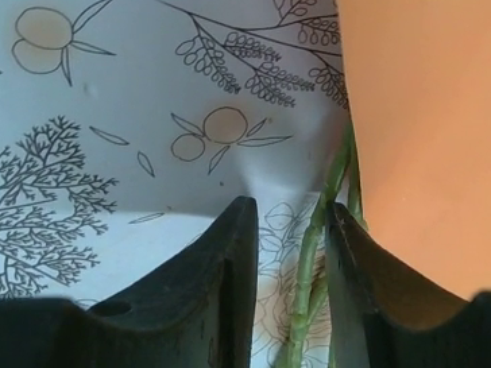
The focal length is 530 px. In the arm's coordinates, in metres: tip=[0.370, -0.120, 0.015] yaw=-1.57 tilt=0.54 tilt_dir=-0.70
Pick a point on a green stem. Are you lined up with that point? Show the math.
Green stem: pixel (312, 235)
Going straight down, the gripper lands at: (282, 198)
Offset right in the image ≈ 0.010 m
Offset up in the image ≈ -0.016 m
Image right, in the arm's axes = (cos(yaw), sin(yaw)) = (cos(-1.57), sin(-1.57)) = (0.001, -1.000)
Image up, in the arm's axes = (-sin(yaw), cos(yaw)) = (1.000, 0.001)
Move = offset right × image right + offset up × image up = 0.010 × (0.001, -1.000) + (-0.016) × (1.000, 0.001) = (-0.016, -0.010) m
New position = tip + move = (0.370, -0.120) + (-0.016, -0.010) = (0.354, -0.130) m
Length of the move = √((-0.016)² + (-0.010)²) = 0.019 m
Lined up (within 0.02 m)? 0.019 < 0.02, so yes
